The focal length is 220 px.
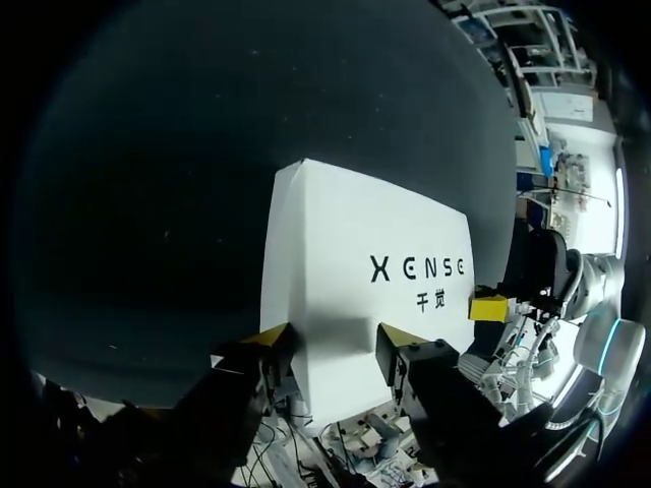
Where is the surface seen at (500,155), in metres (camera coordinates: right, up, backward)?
(0.385, 0.224, -0.348)

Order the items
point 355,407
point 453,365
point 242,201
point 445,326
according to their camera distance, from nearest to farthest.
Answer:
1. point 453,365
2. point 355,407
3. point 242,201
4. point 445,326

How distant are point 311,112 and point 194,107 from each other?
8.9 cm

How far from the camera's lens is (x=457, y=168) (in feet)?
0.818

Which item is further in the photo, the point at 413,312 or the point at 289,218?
the point at 413,312

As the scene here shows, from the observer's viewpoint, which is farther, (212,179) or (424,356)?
(212,179)

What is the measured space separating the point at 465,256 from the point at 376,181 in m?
0.141

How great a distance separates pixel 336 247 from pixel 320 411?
3.74 inches

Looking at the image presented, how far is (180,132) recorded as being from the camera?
0.098m

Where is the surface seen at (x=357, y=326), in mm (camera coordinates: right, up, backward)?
(13, -43, -115)

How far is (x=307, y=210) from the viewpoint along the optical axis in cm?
10.7

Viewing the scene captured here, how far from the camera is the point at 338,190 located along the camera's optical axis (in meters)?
0.117

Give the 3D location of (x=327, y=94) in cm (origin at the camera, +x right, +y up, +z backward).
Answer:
(-0.7, 13.0, -14.1)

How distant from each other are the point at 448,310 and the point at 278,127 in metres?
0.207

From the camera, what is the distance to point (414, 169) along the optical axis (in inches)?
8.08

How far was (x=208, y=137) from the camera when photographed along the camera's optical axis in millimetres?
109

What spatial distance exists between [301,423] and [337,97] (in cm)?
124.6

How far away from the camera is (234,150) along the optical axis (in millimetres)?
121

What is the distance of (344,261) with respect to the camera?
0.115 metres

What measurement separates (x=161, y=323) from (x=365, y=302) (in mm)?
149

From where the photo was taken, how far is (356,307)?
11.6cm

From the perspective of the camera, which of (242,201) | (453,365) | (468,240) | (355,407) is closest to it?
(453,365)
